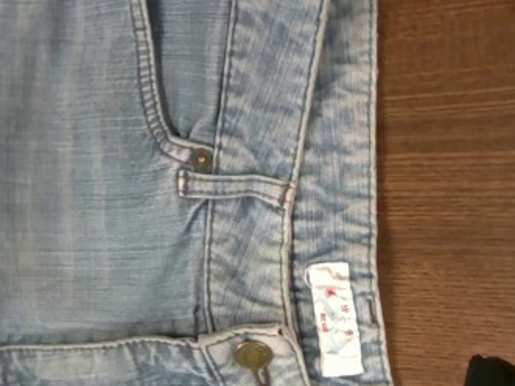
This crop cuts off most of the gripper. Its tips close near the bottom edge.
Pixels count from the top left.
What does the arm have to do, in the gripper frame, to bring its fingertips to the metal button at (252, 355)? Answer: right: 0.8cm, then down: 9.2cm, then forward: 10.8cm
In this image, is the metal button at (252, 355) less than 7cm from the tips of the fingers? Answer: no
